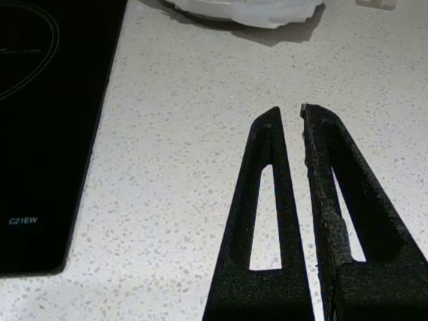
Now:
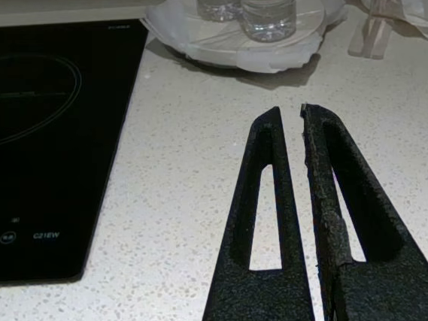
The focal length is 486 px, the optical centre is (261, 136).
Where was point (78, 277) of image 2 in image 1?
[60, 269]
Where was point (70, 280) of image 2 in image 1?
[51, 272]
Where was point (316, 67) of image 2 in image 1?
[320, 19]
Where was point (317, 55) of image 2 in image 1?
[322, 5]
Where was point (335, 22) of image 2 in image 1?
out of view
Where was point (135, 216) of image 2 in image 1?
[121, 197]
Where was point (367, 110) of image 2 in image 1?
[377, 71]
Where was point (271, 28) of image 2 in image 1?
out of view
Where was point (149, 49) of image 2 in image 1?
out of view
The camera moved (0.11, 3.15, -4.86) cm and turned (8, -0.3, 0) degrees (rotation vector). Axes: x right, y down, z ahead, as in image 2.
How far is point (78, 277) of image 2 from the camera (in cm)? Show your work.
Same point in image 1: (60, 269)
Lens distortion: small
Without the rotation = (60, 269) rotated by (-8, 0.3, 0) degrees = (53, 345)
Shift in y = 345 − 277 = 68 px
Pixels from centre = 345 − 136 = 209 px
Depth = (focal length × move down − pixels from centre × move ahead) / shift = (486 × 3.15 − 209 × (-4.86)) / 68 = (1530.9 − (-1015.74)) / 68 = 2546.64 / 68 = 37.5 cm
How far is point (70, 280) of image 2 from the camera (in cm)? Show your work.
Same point in image 1: (51, 272)
Lens distortion: small
Without the rotation = (51, 272) rotated by (-8, 0.3, 0) degrees = (43, 348)
Shift in y = 348 − 280 = 68 px
Pixels from centre = 348 − 136 = 212 px
Depth = (focal length × move down − pixels from centre × move ahead) / shift = (486 × 3.15 − 212 × (-4.86)) / 68 = (1530.9 − (-1030.32)) / 68 = 2561.22 / 68 = 37.7 cm
